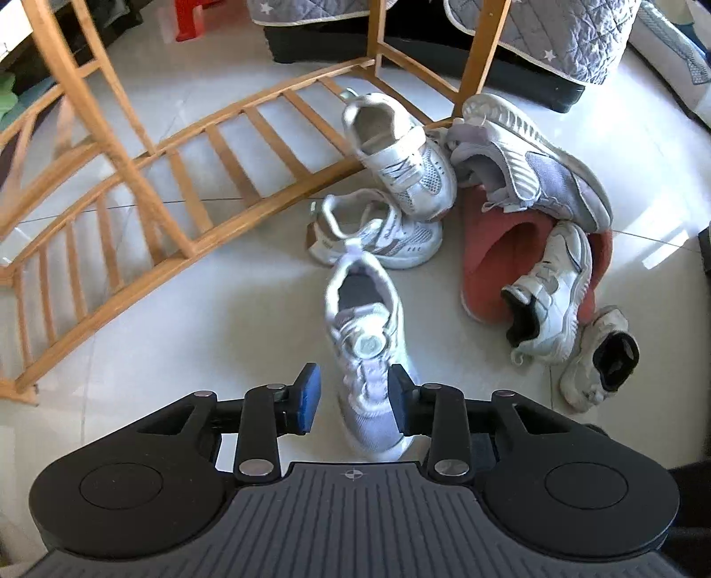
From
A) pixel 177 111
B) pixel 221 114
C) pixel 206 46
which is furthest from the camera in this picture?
pixel 206 46

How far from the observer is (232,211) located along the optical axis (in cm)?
40.0

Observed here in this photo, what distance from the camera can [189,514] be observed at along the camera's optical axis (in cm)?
4.3

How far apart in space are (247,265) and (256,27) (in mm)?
714

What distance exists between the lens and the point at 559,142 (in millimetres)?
487

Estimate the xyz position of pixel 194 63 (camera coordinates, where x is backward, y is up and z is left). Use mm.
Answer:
(-567, 529, 368)

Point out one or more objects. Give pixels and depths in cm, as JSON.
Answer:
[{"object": "large lavender sneaker", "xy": [533, 165], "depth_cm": 26.6}, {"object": "white strap sneaker", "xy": [378, 231], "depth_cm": 32.4}, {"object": "red slipper", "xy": [498, 249], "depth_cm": 35.1}, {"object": "wooden shoe rack", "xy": [178, 178], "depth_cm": 37.5}, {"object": "tiled floor", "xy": [178, 338], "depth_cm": 33.9}]

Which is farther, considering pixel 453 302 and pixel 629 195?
pixel 629 195

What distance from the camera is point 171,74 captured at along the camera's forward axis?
554mm

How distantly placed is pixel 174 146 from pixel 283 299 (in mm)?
290

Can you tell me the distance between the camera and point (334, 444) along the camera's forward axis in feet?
1.00

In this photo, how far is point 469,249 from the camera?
0.35 metres

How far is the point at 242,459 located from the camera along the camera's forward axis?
0.06 m

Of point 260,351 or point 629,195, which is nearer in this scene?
point 260,351

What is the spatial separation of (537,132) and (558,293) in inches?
6.40

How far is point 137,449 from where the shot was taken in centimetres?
5.5

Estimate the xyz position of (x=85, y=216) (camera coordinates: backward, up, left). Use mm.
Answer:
(-398, 122, 434)

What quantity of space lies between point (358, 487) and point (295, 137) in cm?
48.2
